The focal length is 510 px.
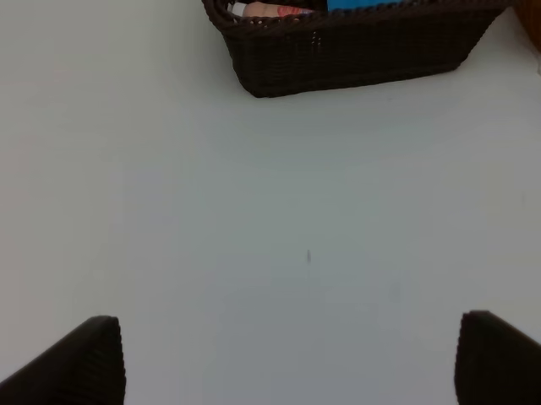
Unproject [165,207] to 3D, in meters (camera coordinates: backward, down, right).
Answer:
(-0.363, 0.001, -0.078)

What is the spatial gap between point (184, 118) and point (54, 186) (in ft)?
0.358

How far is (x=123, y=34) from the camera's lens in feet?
1.511

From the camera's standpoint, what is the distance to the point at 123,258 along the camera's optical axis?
0.342 metres

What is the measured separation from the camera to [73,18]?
0.472m

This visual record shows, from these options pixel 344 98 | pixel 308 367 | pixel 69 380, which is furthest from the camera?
pixel 344 98

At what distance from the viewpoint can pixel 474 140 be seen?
1.294 ft

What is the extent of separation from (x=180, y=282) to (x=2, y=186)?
153mm

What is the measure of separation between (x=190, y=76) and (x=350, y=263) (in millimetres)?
212

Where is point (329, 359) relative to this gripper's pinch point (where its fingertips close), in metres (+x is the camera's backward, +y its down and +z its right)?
(-0.181, 0.061, 0.029)

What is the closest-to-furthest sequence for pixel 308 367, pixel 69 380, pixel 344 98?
1. pixel 69 380
2. pixel 308 367
3. pixel 344 98

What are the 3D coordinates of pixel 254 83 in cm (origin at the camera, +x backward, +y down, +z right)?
(-39.0, -9.3, -1.5)

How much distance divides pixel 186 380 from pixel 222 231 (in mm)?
101

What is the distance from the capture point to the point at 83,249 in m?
0.345

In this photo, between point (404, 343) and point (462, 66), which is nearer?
point (404, 343)

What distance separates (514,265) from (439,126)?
12.2 centimetres

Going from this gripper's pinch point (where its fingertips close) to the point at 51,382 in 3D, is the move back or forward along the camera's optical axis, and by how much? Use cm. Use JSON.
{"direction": "back", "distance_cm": 3.4}

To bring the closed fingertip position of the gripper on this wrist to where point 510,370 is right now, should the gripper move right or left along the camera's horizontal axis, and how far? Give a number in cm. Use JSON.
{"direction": "right", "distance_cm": 4.1}

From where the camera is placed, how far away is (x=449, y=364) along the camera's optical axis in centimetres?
30.5

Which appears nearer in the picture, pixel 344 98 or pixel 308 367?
pixel 308 367

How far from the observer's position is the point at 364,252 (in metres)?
0.344

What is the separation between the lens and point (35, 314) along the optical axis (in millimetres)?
321

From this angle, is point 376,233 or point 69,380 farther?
point 376,233

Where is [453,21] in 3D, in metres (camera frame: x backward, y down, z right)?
(-0.348, -0.124, 0.120)

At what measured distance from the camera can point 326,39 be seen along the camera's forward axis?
1.134 ft

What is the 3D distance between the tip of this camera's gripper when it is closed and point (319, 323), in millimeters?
200

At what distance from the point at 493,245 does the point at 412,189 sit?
0.066 m
